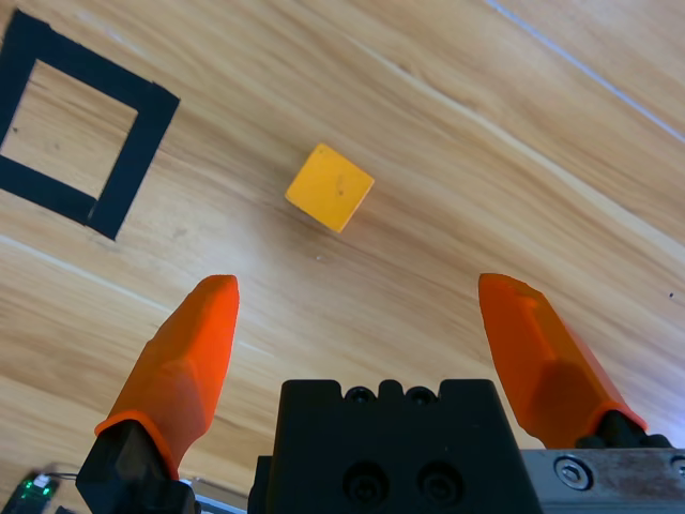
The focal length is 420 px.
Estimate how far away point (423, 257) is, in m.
0.308
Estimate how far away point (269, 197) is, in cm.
28.5
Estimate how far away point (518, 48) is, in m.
0.286
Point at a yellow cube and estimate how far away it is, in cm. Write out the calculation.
Pixel: (330, 187)
Opposite edges: (301, 169), (358, 207)
Apparent size = √((358 - 301)² + (207 - 169)²) = 69 px
True size ≈ 4.1 cm
Distance = focal length · true size / apparent size = 420 · 4.1 / 69 = 25.0 cm
